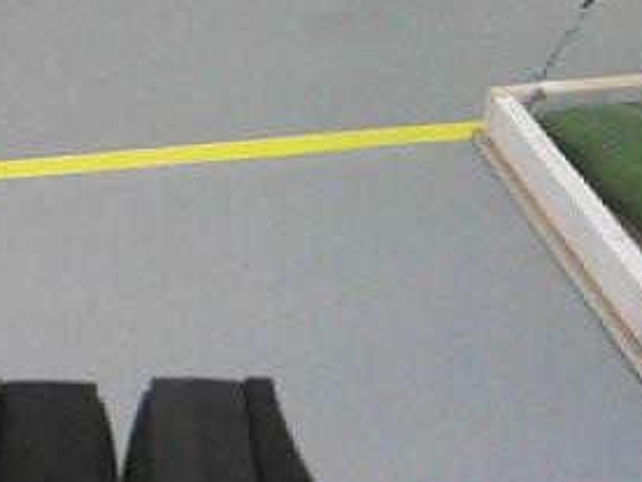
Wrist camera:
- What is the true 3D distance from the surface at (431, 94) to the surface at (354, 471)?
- ~0.88m.
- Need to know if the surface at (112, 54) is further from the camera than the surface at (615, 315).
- Yes.
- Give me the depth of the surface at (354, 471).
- ~1.30m.
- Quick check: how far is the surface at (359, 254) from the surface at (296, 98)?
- ~0.45m.
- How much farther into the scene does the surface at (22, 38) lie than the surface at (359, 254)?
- ~0.52m.
